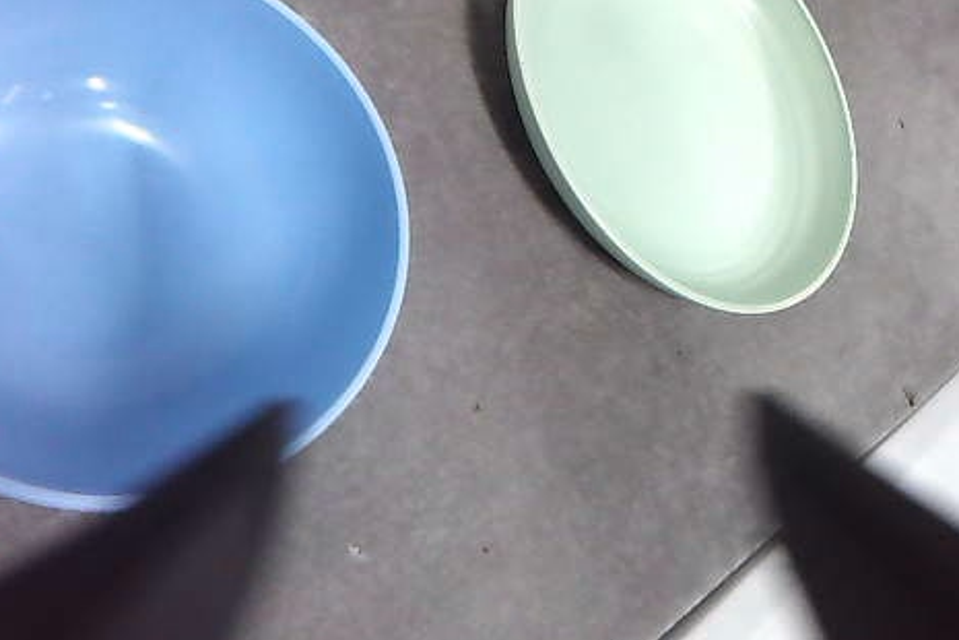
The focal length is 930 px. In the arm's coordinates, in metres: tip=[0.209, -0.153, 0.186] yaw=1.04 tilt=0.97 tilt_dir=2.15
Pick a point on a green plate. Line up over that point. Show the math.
Green plate: at (681, 96)
Where the gripper would land: (189, 553)
Offset right in the image: about 0.181 m
Offset up in the image: about 0.200 m
Image right, in the arm's axes = (cos(yaw), sin(yaw)) = (cos(1.04), sin(1.04)) = (0.506, 0.862)
Image up, in the arm's axes = (-sin(yaw), cos(yaw)) = (-0.862, 0.506)
Move = offset right * image right + offset up * image up = 0.181 * (0.506, 0.862) + 0.200 * (-0.862, 0.506) = (-0.081, 0.257) m
Goal = tip + move = (0.209, -0.153) + (-0.081, 0.257) = (0.128, 0.104) m
Length of the move = sqrt((-0.081)^2 + 0.257^2) = 0.269 m
Lined up before moving (within 0.02 m)? 0.269 >= 0.02, so no
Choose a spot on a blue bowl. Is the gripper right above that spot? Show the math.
Blue bowl: at (130, 215)
Where the gripper would land: (189, 553)
Offset right in the image: about -0.032 m
Offset up in the image: about 0.087 m
Image right, in the arm's axes = (cos(yaw), sin(yaw)) = (cos(1.04), sin(1.04)) = (0.506, 0.862)
Image up, in the arm's axes = (-sin(yaw), cos(yaw)) = (-0.862, 0.506)
Move = offset right * image right + offset up * image up = -0.032 * (0.506, 0.862) + 0.087 * (-0.862, 0.506) = (-0.091, 0.016) m
Goal = tip + move = (0.209, -0.153) + (-0.091, 0.016) = (0.118, -0.137) m
Length of the move = sqrt((-0.091)^2 + 0.016^2) = 0.092 m
Lined up (within 0.02 m)? 0.092 >= 0.02, so no
